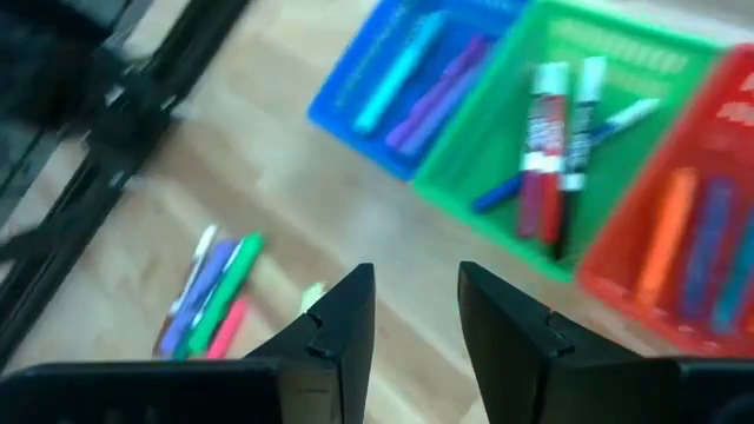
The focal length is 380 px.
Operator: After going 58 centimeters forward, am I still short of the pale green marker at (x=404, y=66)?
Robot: Nope
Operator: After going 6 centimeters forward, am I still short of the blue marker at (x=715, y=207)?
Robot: Yep
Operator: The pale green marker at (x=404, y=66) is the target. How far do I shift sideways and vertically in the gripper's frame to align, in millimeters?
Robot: 6 millimeters right, then 59 millimeters up
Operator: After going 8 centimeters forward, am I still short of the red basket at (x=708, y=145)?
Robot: Yep
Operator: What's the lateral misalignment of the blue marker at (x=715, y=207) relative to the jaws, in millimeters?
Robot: 183 millimeters right
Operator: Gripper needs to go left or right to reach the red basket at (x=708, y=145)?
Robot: Right
